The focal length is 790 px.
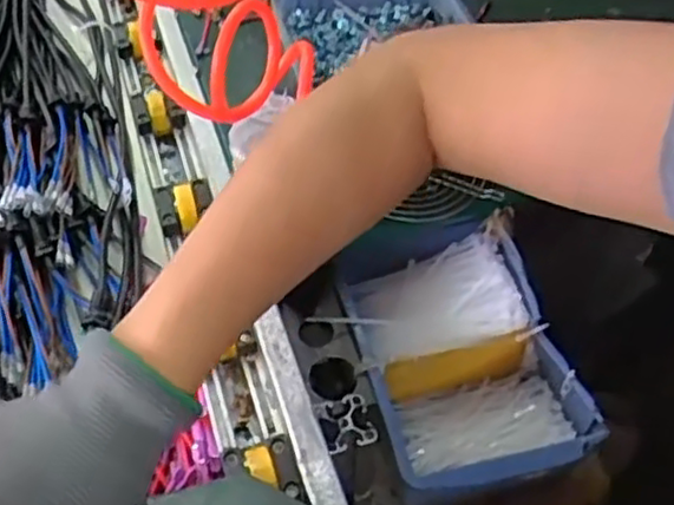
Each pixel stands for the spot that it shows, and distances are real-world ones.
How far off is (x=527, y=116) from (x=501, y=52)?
35mm

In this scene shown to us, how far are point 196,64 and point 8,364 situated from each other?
370 mm

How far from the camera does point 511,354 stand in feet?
2.248

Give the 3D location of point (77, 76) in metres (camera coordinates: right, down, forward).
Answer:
(-0.314, -0.214, 0.934)

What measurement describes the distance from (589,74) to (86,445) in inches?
9.44

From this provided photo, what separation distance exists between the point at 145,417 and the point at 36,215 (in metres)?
0.491

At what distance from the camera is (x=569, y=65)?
319mm

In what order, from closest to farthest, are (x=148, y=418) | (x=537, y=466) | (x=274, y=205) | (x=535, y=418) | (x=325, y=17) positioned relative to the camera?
1. (x=148, y=418)
2. (x=274, y=205)
3. (x=537, y=466)
4. (x=535, y=418)
5. (x=325, y=17)

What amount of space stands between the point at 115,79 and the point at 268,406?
18.74 inches

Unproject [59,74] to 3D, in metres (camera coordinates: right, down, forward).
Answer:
(-0.337, -0.215, 0.935)

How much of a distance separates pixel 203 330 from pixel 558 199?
163 mm

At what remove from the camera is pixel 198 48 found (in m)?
0.834

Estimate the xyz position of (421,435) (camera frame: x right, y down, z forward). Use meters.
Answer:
(0.072, 0.155, 0.681)

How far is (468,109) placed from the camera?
348 millimetres

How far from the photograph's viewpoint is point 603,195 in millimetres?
328

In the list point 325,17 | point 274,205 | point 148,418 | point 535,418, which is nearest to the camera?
point 148,418

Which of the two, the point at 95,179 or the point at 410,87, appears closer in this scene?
the point at 410,87

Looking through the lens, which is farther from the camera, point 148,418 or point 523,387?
point 523,387

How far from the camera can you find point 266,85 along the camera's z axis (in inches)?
20.87

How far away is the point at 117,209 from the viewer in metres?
0.790

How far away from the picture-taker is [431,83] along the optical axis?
35.5 cm

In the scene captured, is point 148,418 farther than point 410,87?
No

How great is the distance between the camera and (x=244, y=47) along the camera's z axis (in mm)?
844
